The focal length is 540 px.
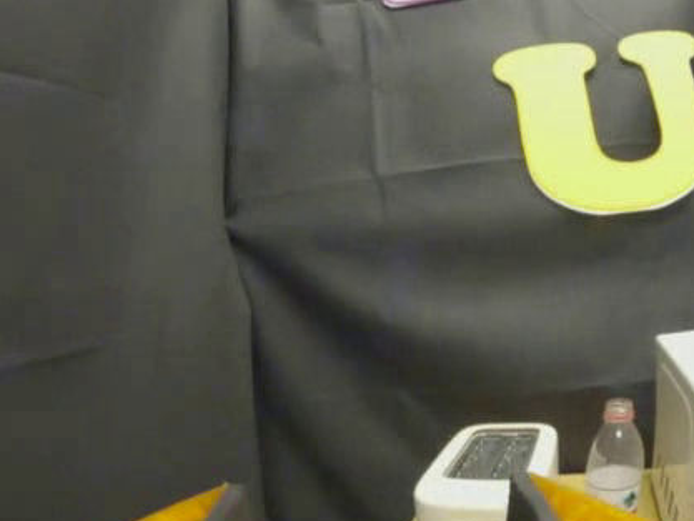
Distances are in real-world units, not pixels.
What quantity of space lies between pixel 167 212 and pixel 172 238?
0.047 metres

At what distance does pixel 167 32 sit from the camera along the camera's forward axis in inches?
32.33

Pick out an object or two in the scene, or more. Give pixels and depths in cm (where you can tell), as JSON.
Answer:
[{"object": "small water bottle", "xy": [616, 455]}, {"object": "white toaster", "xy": [480, 513], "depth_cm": 44.7}]

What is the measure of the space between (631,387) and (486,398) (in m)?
0.228

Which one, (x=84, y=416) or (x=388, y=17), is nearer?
(x=84, y=416)

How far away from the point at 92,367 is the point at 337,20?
803 mm

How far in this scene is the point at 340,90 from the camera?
898 mm

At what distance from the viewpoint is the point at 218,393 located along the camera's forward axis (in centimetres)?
81.1

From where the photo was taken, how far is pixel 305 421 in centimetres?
90.8

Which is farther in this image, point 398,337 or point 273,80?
point 273,80

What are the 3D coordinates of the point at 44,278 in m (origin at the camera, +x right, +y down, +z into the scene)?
(-0.371, 0.027, 0.576)

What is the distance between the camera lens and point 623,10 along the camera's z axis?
738 millimetres

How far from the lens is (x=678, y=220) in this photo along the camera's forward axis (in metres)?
0.691

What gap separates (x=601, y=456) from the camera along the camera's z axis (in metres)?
0.510

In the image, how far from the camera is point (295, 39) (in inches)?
37.19

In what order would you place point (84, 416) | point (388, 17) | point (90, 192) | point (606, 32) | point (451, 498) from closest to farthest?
1. point (451, 498)
2. point (84, 416)
3. point (90, 192)
4. point (606, 32)
5. point (388, 17)

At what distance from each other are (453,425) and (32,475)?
0.630 metres

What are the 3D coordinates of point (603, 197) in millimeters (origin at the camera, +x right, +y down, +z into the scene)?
(385, -107, 730)
